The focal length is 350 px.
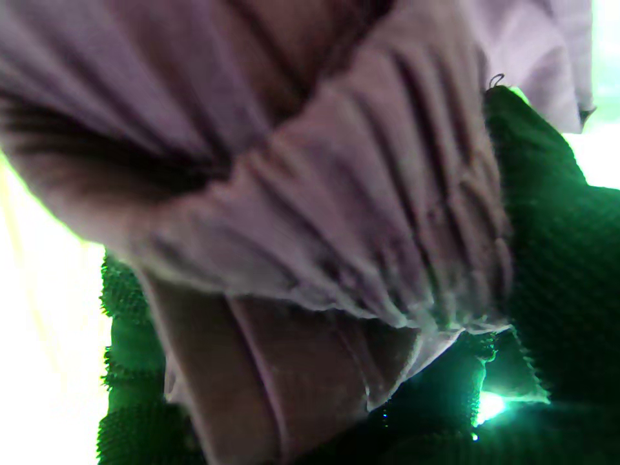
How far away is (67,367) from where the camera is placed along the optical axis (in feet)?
1.611

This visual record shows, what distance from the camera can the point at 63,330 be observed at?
489 mm

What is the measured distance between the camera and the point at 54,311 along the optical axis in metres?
0.480

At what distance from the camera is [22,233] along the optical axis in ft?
1.461

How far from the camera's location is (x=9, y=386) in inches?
17.37

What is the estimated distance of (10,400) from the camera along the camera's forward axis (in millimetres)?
441

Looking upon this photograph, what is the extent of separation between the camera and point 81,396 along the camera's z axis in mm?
503

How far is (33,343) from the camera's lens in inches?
18.21

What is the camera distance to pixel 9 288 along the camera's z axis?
0.442 m
